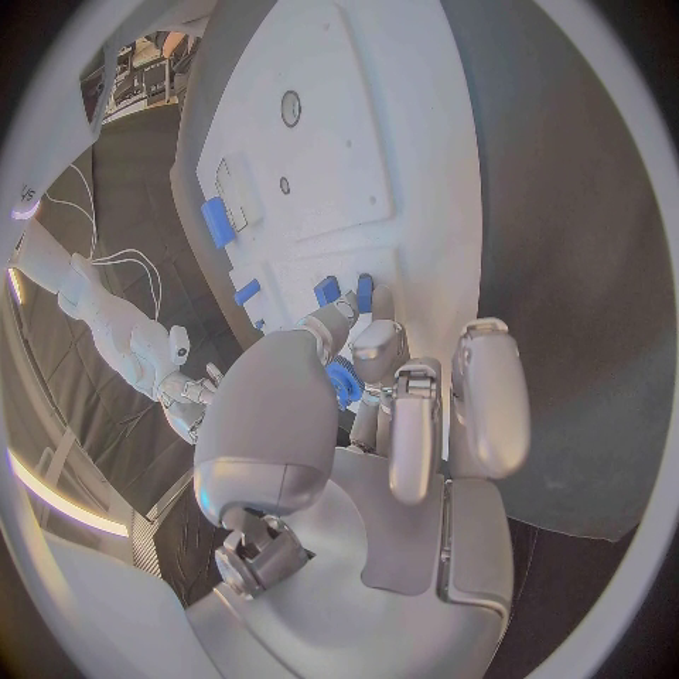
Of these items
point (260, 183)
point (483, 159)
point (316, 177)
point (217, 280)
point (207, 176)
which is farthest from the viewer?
point (217, 280)

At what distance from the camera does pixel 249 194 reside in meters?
0.166

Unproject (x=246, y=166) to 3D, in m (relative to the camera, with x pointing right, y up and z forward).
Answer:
(-0.097, 0.145, 0.150)

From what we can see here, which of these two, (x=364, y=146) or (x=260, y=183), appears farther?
(x=260, y=183)

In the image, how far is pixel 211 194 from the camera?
0.230 metres

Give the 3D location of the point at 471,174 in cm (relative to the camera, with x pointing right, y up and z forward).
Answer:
(6.4, 6.7, 6.7)

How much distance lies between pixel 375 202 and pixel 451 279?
0.193 ft

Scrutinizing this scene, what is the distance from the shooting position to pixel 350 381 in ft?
0.754

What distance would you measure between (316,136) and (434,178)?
0.079 m

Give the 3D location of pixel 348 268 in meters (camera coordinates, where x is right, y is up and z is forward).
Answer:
(0.005, 0.047, 0.143)

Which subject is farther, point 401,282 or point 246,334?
point 246,334

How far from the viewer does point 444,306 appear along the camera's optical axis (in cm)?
11.5

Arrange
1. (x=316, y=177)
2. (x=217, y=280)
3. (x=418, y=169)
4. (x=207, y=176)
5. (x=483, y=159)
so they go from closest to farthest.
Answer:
(x=483, y=159)
(x=418, y=169)
(x=316, y=177)
(x=207, y=176)
(x=217, y=280)

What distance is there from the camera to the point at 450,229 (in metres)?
0.089

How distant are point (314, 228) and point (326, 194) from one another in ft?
0.090

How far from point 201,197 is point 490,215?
1.492ft

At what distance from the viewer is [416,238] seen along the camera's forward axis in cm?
10.4

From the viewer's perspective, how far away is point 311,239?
159mm

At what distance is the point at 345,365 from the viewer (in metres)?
0.227

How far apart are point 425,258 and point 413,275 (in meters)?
0.013

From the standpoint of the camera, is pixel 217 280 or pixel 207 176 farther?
pixel 217 280

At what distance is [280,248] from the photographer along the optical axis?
0.193 m

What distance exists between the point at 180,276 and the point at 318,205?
106.4 cm
